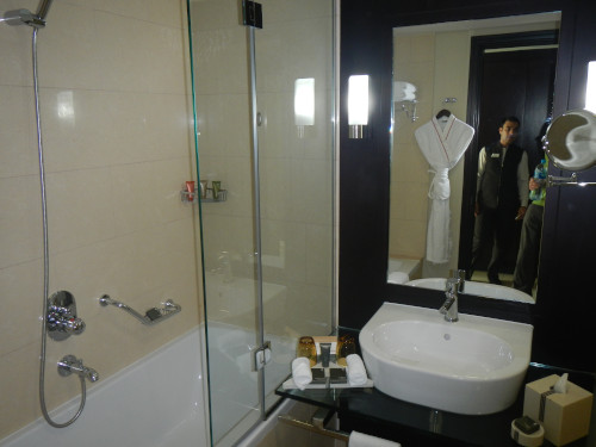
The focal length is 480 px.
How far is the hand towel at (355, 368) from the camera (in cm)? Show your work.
Edge pixels: (353, 353), (359, 386)
True size ~ 12.2 cm
Size in pixels = sqrt((359 - 353)**2 + (386 - 353)**2) = 34 px
Distance = focal length * true size / size in pixels = 480 * 12.2 / 34 = 172.2 cm
